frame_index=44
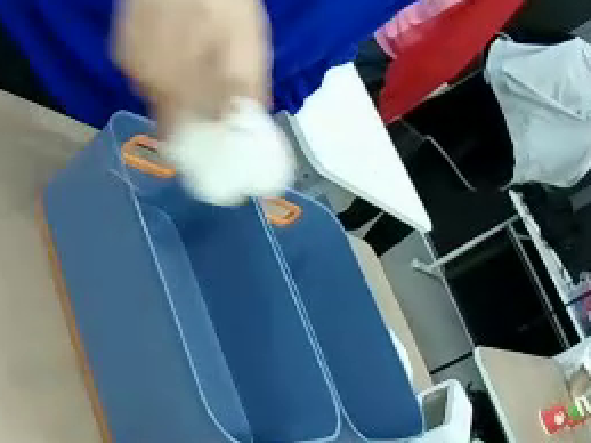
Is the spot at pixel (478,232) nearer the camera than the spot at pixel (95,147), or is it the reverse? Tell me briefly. the spot at pixel (95,147)
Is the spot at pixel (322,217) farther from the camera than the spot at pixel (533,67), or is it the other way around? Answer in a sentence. It's the spot at pixel (533,67).
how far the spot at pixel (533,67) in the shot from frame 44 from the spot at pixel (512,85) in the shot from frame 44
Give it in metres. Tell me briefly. Somewhere around 0.13 m.
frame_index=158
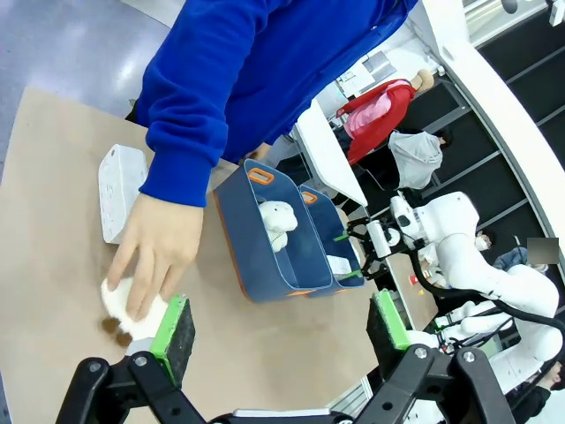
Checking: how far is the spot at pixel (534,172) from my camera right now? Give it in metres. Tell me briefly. 3.30 m, roughly.
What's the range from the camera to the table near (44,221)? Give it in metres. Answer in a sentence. I'd estimate 0.33 m.
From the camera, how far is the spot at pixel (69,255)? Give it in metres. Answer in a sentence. I'd say 0.34 m.
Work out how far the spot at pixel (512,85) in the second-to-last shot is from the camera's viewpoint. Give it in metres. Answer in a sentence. The depth is 3.40 m.
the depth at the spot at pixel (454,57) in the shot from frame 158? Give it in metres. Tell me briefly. Estimated at 4.08 m.
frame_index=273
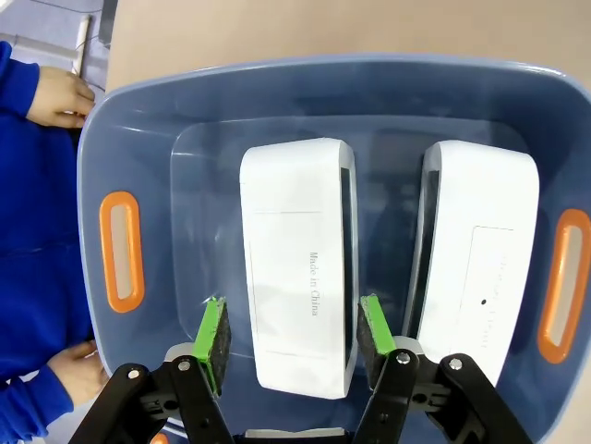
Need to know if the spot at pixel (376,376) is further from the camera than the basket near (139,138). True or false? false
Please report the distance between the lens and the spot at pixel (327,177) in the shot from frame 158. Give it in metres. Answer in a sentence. I'd say 1.45 m.
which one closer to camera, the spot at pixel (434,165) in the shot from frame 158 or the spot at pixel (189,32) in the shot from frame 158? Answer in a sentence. The spot at pixel (189,32) in the shot from frame 158 is closer to the camera.
